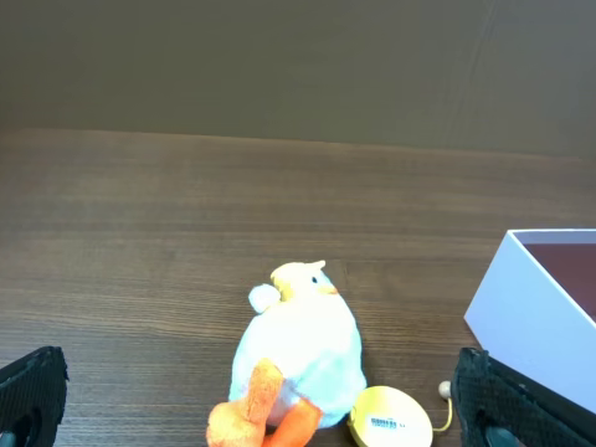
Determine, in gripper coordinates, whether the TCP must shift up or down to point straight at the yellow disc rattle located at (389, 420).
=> Down
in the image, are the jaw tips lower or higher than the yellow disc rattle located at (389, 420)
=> Higher
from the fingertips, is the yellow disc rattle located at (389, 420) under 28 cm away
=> Yes
